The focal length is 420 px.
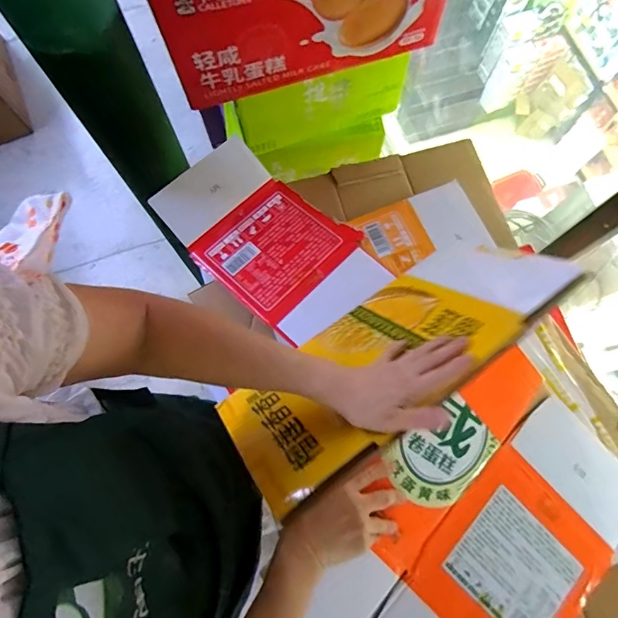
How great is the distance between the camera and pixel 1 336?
0.762 feet

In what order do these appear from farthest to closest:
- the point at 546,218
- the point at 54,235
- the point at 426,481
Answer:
1. the point at 546,218
2. the point at 426,481
3. the point at 54,235

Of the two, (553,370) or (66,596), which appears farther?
(553,370)

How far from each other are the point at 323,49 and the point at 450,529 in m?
0.68

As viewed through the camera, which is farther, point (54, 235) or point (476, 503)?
point (476, 503)

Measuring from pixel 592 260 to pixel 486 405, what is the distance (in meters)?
1.08

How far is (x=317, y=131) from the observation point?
2.886ft

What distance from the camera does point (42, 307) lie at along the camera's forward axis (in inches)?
10.41

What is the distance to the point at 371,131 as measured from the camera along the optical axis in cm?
91.6

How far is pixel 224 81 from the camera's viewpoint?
0.61 metres

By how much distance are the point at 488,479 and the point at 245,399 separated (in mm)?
329

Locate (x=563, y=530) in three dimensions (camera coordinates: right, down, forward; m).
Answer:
(0.337, 0.293, 0.554)

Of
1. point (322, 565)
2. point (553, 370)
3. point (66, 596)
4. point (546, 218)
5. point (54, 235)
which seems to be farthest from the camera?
point (546, 218)

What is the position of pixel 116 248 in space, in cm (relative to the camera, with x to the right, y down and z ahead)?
(-75.7, -23.7, 164.5)

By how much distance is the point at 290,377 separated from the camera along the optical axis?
38.6cm

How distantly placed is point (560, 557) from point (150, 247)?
5.162 ft

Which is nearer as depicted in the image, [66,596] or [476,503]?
[66,596]

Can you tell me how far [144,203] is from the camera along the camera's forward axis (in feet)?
2.26

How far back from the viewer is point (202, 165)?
2.308 ft

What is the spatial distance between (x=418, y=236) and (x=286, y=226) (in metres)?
0.22

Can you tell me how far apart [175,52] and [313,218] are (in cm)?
30.6

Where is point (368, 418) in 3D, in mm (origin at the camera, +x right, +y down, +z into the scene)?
(53, 99, 375)

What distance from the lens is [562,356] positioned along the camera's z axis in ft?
2.23
